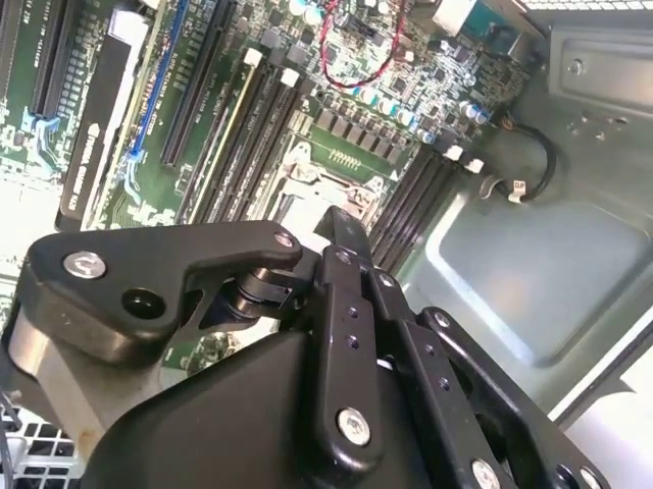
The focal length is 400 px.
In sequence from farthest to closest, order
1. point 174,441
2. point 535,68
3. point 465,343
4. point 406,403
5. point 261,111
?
point 535,68 > point 261,111 > point 465,343 > point 406,403 > point 174,441

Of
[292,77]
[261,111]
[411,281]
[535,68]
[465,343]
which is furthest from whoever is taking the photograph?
[411,281]

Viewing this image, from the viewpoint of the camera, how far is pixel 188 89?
0.690 ft

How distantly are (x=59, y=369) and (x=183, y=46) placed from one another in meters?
0.184

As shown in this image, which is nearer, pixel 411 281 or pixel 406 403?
pixel 406 403

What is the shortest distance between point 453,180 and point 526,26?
10.2 centimetres

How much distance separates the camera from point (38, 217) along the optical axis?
0.705ft

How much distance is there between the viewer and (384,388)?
0.273 feet

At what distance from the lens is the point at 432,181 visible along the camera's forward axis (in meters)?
0.279

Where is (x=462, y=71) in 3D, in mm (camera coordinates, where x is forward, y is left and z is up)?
(249, -85, 107)

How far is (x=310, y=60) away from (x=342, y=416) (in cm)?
20.5

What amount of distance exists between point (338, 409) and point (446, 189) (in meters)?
0.245

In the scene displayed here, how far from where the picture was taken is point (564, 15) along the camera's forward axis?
7.29 inches

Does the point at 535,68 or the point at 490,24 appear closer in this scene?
the point at 490,24

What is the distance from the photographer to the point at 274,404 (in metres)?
0.069

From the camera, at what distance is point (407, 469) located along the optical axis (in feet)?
0.220

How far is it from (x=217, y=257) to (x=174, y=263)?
1.4 centimetres

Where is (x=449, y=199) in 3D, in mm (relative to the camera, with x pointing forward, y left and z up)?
(291, -89, 33)

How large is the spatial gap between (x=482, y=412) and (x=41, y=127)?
229 millimetres

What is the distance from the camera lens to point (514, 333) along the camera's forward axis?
22.5 centimetres

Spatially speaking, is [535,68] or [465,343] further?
[535,68]

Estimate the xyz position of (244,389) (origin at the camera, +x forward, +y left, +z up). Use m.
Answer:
(0.068, 0.014, -0.025)

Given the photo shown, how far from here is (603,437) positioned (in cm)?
32.0
